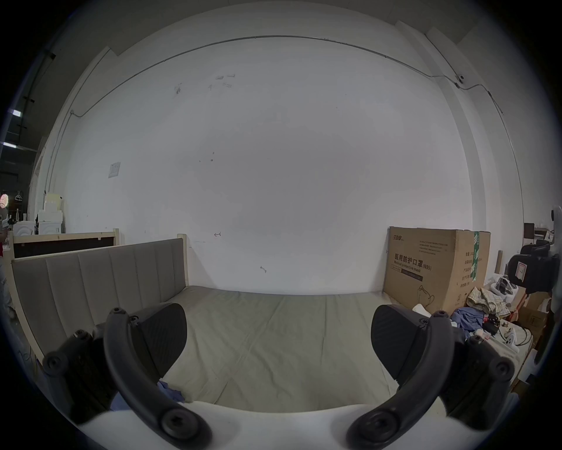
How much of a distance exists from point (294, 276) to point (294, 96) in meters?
1.410

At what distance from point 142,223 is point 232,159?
38.13 inches

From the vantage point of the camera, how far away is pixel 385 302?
868 millimetres

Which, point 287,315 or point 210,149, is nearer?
point 287,315

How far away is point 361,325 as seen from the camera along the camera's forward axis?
0.652 m

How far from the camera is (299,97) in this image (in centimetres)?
109.8

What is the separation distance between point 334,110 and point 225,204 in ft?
3.727

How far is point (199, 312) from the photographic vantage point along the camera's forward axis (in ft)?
2.386

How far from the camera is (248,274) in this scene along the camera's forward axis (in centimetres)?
111.8

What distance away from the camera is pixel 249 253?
1119 millimetres

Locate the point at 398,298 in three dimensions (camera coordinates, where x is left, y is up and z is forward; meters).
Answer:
(-0.794, -0.493, 0.871)

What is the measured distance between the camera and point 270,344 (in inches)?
21.58

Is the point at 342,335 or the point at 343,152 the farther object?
the point at 343,152

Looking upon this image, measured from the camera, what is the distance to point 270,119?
110.5 centimetres

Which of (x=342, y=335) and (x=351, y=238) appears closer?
(x=342, y=335)

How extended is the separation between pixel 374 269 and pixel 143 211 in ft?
6.398

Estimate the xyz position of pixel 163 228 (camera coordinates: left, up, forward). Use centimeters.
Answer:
(93.9, -1.9, 112.2)

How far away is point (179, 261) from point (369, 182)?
1467 millimetres

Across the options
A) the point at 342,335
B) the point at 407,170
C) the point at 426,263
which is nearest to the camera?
the point at 342,335

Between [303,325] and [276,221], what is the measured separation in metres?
0.666

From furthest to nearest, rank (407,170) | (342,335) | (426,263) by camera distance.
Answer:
(407,170), (426,263), (342,335)

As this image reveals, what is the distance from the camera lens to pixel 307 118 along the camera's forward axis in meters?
1.098

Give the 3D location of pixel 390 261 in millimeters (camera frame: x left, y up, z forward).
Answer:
(-813, -262, 1041)
